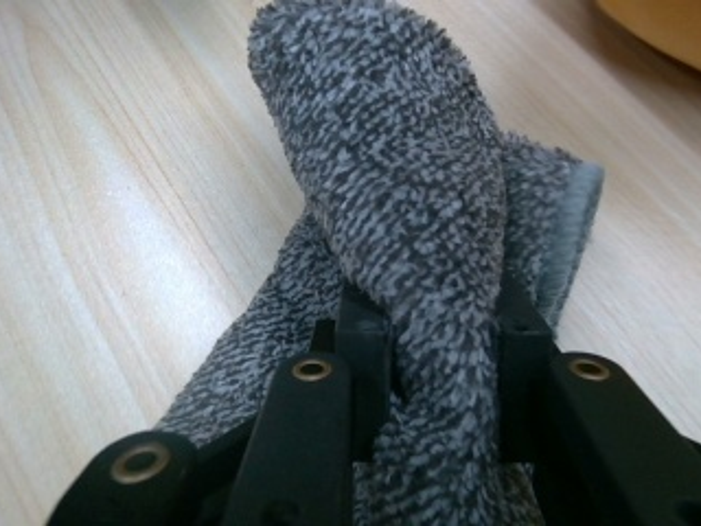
**Question:** 17 cm: is the surface at (351, 369) farther than that from the camera? Reply YES or NO.
**Answer:** NO

**Question:** How far is the surface at (1, 470) away from the surface at (526, 143) (cm)?
**Answer:** Approximately 14.4 cm.

**Question:** the surface at (480, 187) further from lens than the surface at (66, 229)
Reply YES or NO.
**Answer:** NO

**Question:** Estimate the distance between the camera and the surface at (299, 505). Measure in cm.
**Answer:** Looks like 4.8 cm.

**Question:** need distance the surface at (66, 229) to the surface at (119, 185)
Measure in cm.
**Answer:** Close to 1.9 cm.

**Question:** What's the 3D distance the surface at (351, 369) to the surface at (299, 505) (cm)?
**Answer:** Somewhere around 2.9 cm.

